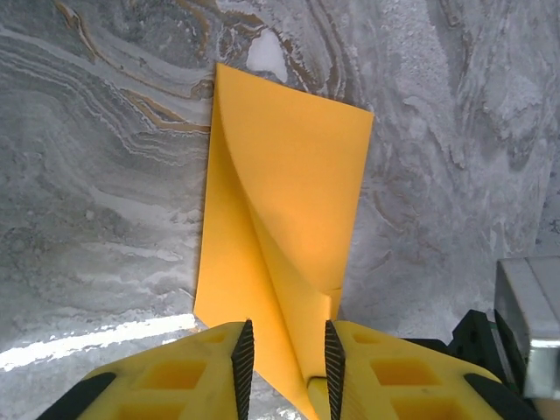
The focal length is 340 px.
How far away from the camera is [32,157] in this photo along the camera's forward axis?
92 mm

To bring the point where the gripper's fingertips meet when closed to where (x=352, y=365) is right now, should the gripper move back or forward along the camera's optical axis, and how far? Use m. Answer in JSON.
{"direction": "back", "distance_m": 0.027}

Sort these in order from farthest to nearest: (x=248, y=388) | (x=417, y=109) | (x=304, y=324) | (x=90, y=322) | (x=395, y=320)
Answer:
(x=395, y=320), (x=417, y=109), (x=304, y=324), (x=90, y=322), (x=248, y=388)

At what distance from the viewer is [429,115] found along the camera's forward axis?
0.780 ft

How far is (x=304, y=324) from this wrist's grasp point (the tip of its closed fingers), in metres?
0.075

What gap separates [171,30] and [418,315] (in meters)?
0.272

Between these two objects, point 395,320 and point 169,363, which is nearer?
point 169,363

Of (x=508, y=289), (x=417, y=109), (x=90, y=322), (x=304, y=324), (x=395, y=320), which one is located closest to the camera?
(x=90, y=322)

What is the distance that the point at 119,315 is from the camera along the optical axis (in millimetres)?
116

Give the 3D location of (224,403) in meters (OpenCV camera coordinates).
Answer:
(-0.011, 0.035, 0.061)

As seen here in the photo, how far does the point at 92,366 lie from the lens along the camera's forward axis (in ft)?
0.369

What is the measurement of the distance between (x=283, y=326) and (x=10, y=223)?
0.120 m

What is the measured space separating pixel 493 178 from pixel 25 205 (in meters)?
0.393

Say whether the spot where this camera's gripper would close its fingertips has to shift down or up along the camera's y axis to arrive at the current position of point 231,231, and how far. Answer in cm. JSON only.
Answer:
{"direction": "up", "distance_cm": 2.6}

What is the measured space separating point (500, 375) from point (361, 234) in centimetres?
9.6

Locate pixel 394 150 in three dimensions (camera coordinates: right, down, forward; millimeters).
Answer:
(69, -38, 215)

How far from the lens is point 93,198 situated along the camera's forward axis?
10.4 cm

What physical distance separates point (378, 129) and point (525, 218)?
40.2 cm

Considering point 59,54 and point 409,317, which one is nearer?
point 59,54

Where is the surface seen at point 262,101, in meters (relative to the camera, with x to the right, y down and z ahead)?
(-0.009, -0.045, 0.141)

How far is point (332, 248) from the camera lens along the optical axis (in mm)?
188

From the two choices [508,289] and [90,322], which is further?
[508,289]

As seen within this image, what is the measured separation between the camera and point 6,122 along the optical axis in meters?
0.087

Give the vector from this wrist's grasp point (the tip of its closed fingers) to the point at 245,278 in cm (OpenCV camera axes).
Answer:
(-1.8, -0.5, 5.7)

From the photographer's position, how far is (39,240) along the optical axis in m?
0.097

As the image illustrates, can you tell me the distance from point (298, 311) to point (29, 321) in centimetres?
10.4

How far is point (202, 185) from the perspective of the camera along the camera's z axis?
0.129 m
